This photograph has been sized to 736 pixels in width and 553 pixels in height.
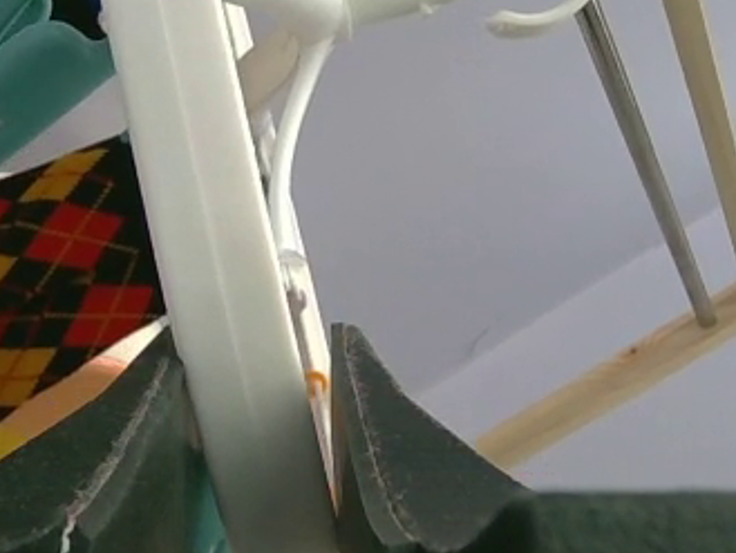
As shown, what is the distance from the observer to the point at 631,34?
0.776 metres

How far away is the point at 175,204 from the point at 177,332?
1.9 cm

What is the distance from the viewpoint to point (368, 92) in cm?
74.2

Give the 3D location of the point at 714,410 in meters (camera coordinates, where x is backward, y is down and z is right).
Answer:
(-0.882, 0.129, 0.335)

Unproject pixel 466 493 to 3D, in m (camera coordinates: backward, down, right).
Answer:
(-0.079, 0.019, 0.008)

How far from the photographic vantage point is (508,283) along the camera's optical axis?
3.218ft

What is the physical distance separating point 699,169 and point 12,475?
943 millimetres

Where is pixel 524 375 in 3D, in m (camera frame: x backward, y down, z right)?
(-1.002, 0.109, 0.173)

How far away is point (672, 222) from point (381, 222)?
0.437 metres

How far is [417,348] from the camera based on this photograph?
39.70 inches

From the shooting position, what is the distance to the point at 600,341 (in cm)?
97.8

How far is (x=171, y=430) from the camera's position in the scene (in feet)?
0.355

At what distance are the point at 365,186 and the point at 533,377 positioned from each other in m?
0.324

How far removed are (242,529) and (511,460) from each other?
0.422 meters

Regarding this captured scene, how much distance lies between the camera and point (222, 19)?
129mm

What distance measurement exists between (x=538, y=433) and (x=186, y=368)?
1.406 feet

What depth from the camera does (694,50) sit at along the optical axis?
353 mm

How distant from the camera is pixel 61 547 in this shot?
62 mm
